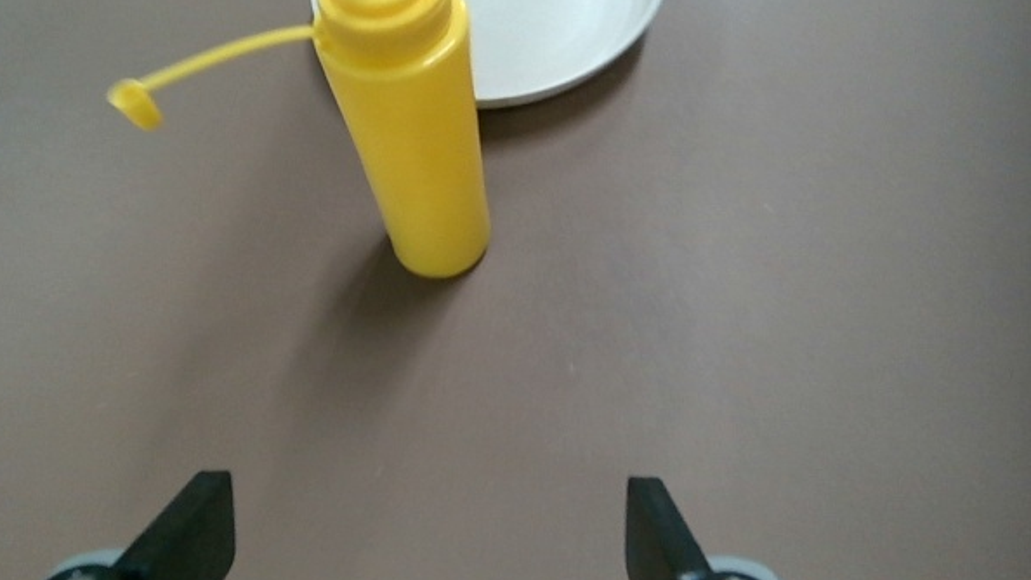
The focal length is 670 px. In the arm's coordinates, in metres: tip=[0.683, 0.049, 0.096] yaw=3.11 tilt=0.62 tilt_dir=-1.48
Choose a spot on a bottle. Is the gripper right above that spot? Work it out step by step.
Bottle: pixel (393, 44)
Going straight down, the gripper lands at: (474, 534)
Gap right in the picture ≈ -0.009 m
Gap up in the picture ≈ 0.113 m
Picture right, in the arm's axes = (cos(yaw), sin(yaw)) = (cos(3.11), sin(3.11)) = (-1.000, 0.032)
Picture up, in the arm's axes = (-sin(yaw), cos(yaw)) = (-0.032, -1.000)
Move = gap right × picture right + gap up × picture up = -0.009 × (-1.000, 0.032) + 0.113 × (-0.032, -1.000) = (0.005, -0.113) m
Target = tip + move = (0.683, 0.049) + (0.005, -0.113) = (0.688, -0.064) m
Length of the move = √(0.005² + (-0.113)²) = 0.113 m
Lined up (within 0.02 m)? 0.113 ≥ 0.02, so no
